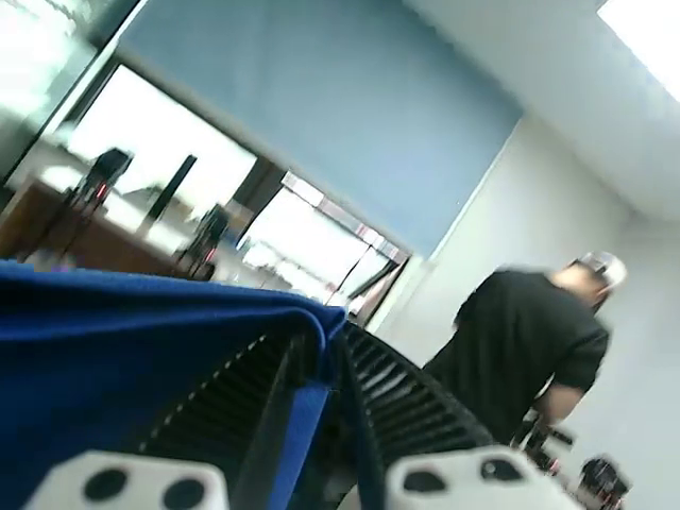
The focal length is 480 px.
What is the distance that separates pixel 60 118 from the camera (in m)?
2.57

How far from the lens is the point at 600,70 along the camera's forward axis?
2.62 m

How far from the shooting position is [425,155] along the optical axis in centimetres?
301.8

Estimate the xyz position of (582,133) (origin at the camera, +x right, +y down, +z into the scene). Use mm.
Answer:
(1614, -743, 3148)

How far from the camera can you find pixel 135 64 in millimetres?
2550

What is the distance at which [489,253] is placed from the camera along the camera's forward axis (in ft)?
10.77

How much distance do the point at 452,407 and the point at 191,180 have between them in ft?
9.38

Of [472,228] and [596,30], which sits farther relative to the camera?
[472,228]

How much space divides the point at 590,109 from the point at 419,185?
1.11 meters

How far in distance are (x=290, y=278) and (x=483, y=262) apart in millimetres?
1320

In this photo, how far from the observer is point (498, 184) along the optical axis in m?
3.23

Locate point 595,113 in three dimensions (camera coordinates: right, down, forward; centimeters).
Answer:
(157.9, -81.3, 292.8)

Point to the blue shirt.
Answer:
[117,339]

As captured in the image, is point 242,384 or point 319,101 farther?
point 319,101

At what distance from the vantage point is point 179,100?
2.63 metres

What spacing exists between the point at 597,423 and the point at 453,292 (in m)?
1.24

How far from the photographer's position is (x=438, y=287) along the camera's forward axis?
3.22 m

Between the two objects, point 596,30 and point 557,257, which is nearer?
point 596,30
